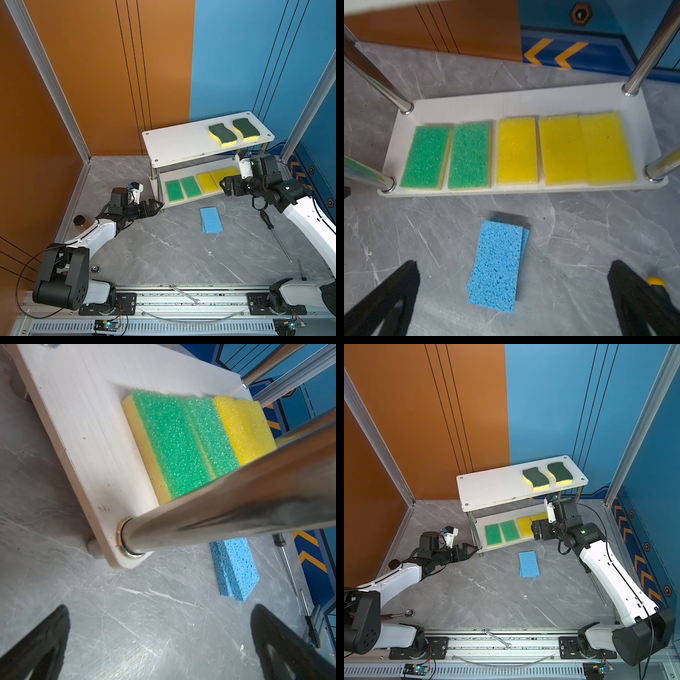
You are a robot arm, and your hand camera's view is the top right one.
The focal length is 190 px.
How far off is the shelf at (515, 99) from whoever took this picture? Roughly is fine. 38 cm
Report the depth difference of the spot at pixel (367, 134) with respect to the spot at pixel (543, 140). Roughly is fine. 17 cm
Quick one: depth of the spot at pixel (575, 169)? Roughly is fine. 30 cm
